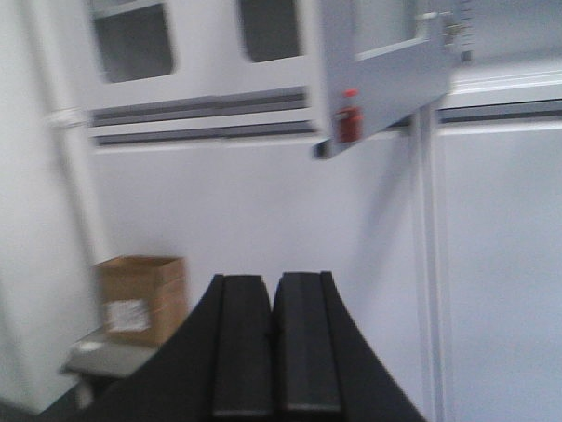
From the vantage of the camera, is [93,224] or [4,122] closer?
[4,122]

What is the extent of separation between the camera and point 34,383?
1.31 m

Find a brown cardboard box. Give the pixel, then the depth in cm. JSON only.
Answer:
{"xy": [140, 296], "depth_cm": 121.2}

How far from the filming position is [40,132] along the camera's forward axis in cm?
134.6

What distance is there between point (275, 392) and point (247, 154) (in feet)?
3.32

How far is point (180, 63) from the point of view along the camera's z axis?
977mm

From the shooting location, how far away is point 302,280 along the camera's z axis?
11.1 centimetres

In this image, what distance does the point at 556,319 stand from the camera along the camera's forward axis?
2.939 feet

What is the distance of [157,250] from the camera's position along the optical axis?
130.9cm

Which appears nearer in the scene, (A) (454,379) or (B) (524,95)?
(B) (524,95)

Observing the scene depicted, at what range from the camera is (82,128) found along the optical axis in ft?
4.37

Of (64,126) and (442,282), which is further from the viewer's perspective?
(64,126)

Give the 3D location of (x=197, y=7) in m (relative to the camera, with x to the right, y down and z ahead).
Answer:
(-0.169, -0.411, 0.914)

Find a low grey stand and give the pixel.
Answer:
(109, 360)

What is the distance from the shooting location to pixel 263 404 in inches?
3.00

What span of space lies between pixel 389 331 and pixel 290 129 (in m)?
0.51

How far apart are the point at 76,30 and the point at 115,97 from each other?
0.20 m

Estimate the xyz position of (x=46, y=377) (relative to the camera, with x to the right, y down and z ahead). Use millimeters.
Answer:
(-679, 482, 1355)

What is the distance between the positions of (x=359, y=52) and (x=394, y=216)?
1.603 ft
